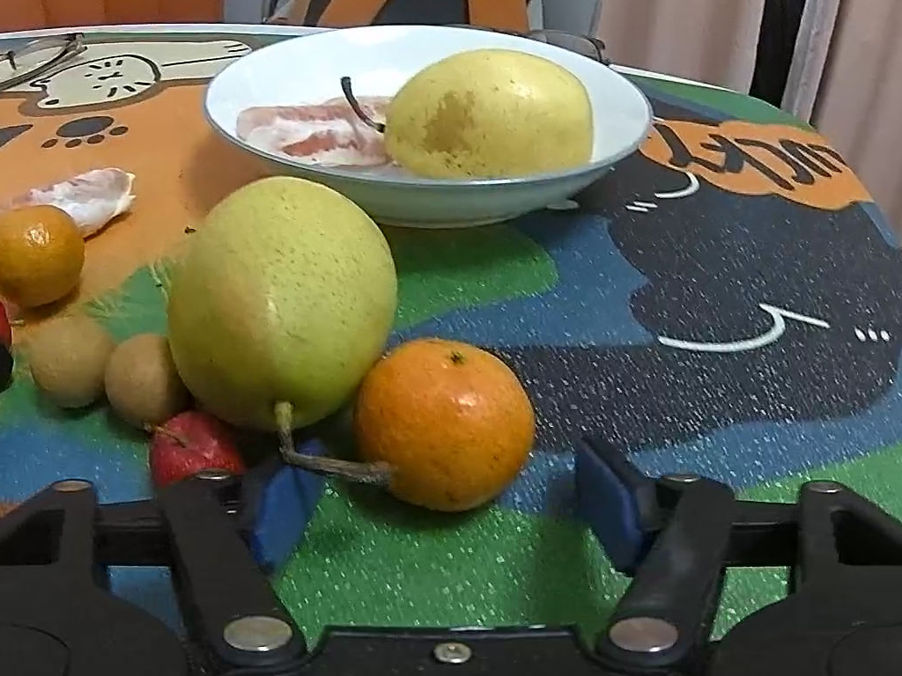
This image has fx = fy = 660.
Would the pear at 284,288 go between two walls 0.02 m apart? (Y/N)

N.

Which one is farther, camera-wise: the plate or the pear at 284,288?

The plate.

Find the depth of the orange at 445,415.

Approximately 0.140 m.

